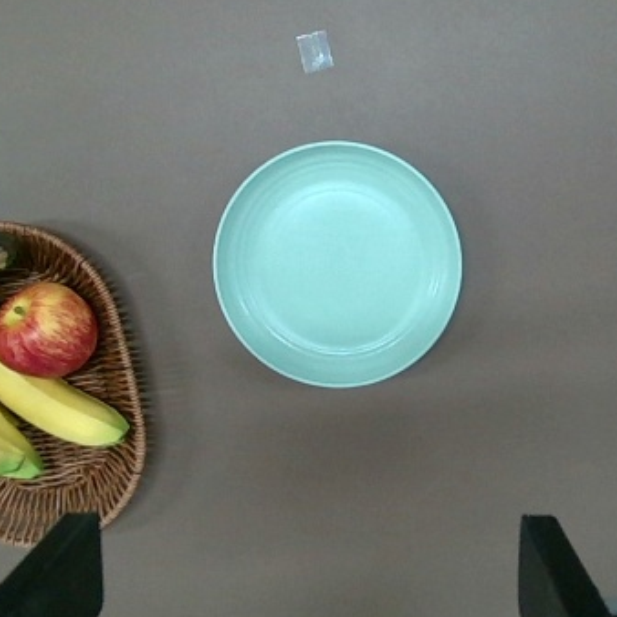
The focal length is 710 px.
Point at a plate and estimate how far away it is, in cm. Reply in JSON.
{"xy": [338, 249], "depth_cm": 58.0}
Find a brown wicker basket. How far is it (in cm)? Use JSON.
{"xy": [83, 481], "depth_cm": 61.6}
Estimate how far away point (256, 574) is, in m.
0.630
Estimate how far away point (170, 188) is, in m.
0.587
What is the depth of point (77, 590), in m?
0.137
